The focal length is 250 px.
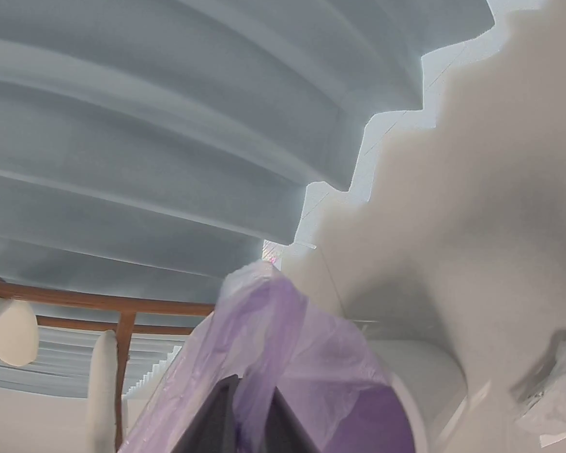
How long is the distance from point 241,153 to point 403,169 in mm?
321

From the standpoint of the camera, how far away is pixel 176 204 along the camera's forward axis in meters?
0.44

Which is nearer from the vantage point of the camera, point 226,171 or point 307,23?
point 307,23

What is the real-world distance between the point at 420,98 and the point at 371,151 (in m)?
0.16

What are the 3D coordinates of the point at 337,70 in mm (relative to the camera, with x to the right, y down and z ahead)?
(99, -269, 403)

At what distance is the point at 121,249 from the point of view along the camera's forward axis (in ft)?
1.61

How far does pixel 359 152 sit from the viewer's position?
0.52 m

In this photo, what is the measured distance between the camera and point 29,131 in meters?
0.27

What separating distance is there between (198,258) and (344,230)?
36.0 centimetres

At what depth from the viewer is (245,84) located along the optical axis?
360 millimetres

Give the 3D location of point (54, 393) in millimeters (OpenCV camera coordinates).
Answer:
(-2602, 1905, 1754)

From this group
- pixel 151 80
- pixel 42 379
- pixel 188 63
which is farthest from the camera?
pixel 42 379

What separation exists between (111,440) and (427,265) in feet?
1.89

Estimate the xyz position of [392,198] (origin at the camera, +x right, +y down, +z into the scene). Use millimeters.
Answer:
(213, -56, 477)

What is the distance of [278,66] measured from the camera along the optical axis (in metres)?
0.39

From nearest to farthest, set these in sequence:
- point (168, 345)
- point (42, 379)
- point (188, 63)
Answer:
point (188, 63), point (168, 345), point (42, 379)

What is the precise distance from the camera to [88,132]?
33.4cm

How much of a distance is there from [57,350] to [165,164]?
4.107 feet

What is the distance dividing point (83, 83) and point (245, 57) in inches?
9.38

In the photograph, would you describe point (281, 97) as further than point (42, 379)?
No

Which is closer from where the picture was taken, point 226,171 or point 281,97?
point 281,97

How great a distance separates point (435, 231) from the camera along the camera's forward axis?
39.6cm

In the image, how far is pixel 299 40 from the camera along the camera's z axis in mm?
351
